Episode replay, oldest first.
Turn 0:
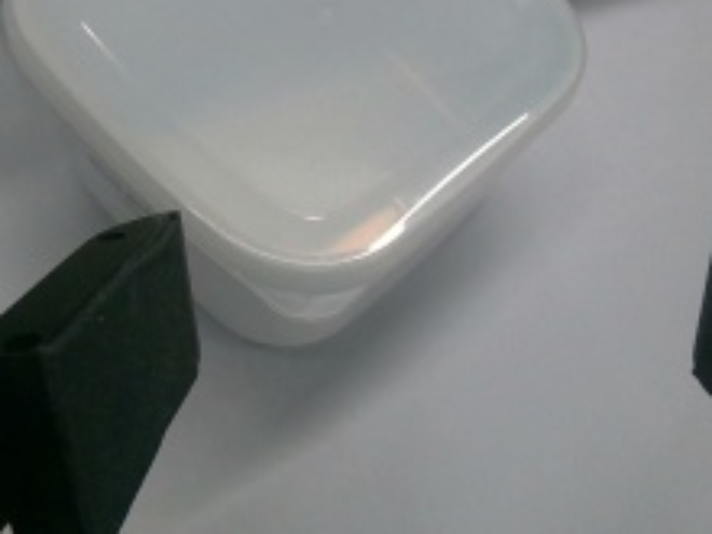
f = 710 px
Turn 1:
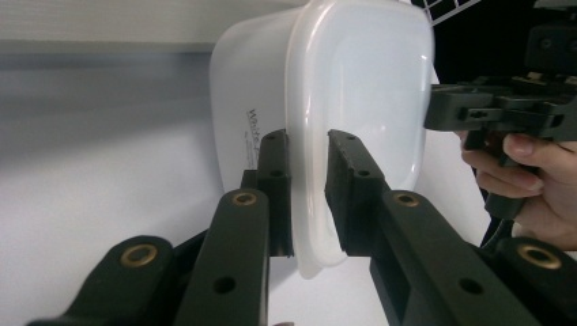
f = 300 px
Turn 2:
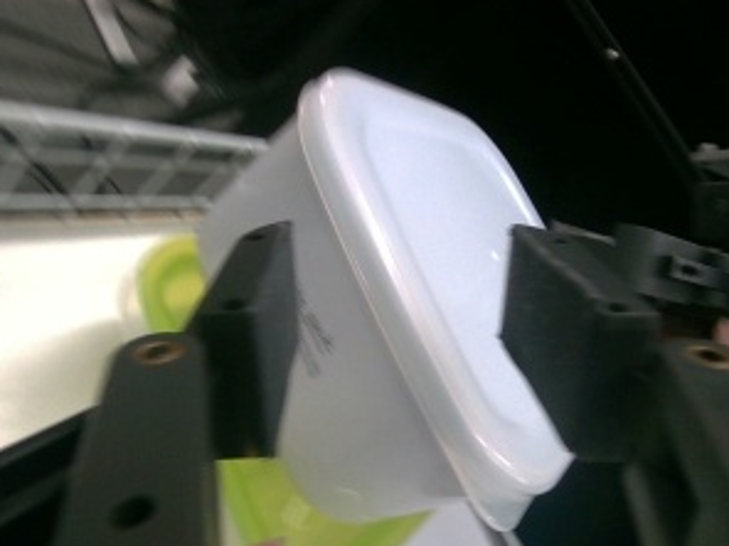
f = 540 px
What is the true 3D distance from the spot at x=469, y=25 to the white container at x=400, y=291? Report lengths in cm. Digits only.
123.1
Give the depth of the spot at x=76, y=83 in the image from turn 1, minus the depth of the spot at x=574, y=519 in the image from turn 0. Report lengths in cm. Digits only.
-7.1
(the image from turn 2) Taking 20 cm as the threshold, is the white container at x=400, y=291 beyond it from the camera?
no
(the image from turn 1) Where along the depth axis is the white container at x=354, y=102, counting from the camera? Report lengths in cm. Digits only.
14.3
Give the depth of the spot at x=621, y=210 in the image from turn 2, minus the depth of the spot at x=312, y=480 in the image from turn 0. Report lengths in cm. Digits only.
96.5
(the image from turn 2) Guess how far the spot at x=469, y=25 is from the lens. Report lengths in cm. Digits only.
119.9
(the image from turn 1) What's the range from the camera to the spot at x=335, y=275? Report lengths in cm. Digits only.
21.0
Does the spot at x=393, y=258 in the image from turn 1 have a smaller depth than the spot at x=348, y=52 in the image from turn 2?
yes
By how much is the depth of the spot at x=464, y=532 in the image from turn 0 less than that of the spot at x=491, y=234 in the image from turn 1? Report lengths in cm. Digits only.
28.1
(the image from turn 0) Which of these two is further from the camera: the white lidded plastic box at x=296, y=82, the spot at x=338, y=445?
spot at x=338, y=445
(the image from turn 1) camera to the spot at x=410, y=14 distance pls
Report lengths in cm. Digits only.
14.6
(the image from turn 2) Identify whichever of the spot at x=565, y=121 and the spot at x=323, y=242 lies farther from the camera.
spot at x=565, y=121
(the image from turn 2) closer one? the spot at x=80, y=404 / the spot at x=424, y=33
spot at x=80, y=404
